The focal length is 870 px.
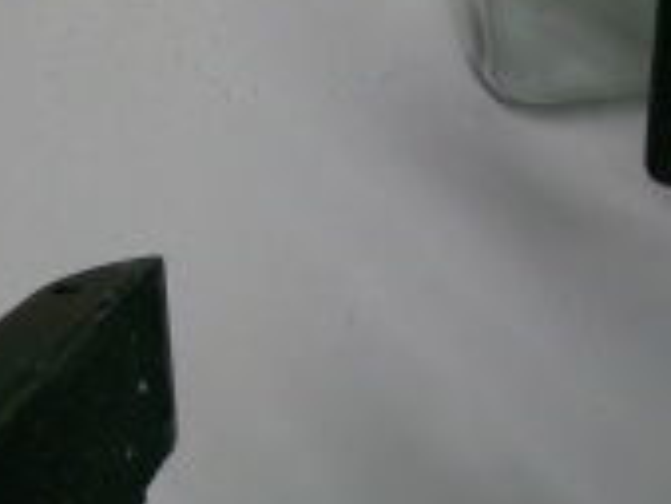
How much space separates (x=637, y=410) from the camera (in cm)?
15.9

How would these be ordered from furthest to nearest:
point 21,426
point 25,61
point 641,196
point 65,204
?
point 25,61, point 65,204, point 641,196, point 21,426

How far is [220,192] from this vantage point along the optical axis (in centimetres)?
19.9

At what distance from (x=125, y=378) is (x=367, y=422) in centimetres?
8.7

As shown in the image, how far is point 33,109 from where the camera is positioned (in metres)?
0.219

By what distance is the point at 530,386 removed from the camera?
16.5cm

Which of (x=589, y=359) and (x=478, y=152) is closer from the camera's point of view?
(x=589, y=359)

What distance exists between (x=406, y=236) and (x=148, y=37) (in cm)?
8.9

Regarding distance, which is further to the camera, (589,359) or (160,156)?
(160,156)

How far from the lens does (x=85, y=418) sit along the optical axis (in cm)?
8.0

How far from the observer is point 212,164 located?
203mm

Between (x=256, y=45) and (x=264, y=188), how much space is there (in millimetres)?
43

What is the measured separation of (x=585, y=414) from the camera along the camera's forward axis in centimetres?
16.1

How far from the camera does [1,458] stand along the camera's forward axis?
69mm

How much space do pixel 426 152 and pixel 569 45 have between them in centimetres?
4.1

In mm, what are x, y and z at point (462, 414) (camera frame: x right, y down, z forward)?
(25, 31, 165)

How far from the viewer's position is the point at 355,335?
177mm

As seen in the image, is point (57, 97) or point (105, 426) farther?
point (57, 97)

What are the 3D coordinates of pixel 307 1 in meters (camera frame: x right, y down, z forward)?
(-0.007, -0.065, 0.226)

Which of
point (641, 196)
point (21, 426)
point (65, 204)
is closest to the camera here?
point (21, 426)

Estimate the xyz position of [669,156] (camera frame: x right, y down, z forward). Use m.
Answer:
(0.060, -0.017, 0.147)

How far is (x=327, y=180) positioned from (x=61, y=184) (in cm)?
6.0

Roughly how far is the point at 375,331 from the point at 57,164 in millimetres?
87
